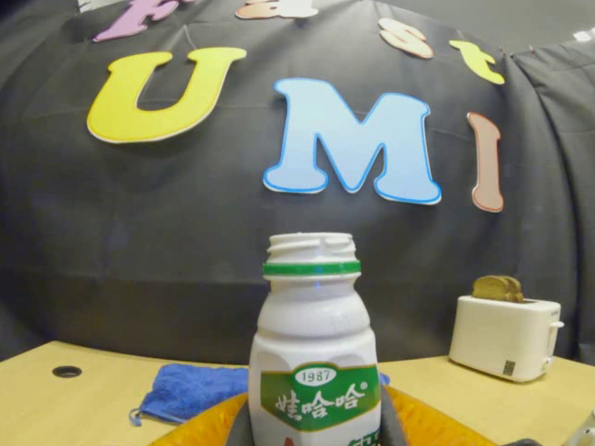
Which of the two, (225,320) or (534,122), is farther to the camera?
(534,122)

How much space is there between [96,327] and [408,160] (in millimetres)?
753

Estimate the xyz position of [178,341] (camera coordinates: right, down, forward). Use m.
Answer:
(-0.225, 0.242, 0.464)

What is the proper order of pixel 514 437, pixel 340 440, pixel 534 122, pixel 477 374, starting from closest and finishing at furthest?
1. pixel 340 440
2. pixel 514 437
3. pixel 477 374
4. pixel 534 122

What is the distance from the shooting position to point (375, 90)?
59.9 centimetres

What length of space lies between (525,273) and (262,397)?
2.606 ft

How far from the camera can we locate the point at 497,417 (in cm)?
24.2

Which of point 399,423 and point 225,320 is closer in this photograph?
point 399,423

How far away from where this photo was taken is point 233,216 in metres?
0.504

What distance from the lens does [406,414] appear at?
90mm

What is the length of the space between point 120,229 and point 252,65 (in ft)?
1.598

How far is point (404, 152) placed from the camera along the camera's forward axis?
56.9 cm

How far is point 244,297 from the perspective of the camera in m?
0.483

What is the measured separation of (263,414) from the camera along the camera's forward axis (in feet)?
0.290

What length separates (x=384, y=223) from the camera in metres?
0.541

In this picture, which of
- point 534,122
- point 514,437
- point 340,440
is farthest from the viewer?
point 534,122

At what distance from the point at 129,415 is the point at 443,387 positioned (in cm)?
48.9

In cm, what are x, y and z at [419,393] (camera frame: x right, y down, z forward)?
(19.8, 30.7, 36.2)

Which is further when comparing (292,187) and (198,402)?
(292,187)

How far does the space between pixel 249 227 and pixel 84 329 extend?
1.417 ft

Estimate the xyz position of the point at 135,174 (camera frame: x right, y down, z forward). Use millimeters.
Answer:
(-314, -117, 499)

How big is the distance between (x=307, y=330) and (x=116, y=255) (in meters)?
0.515

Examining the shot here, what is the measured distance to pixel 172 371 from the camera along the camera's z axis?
347 mm
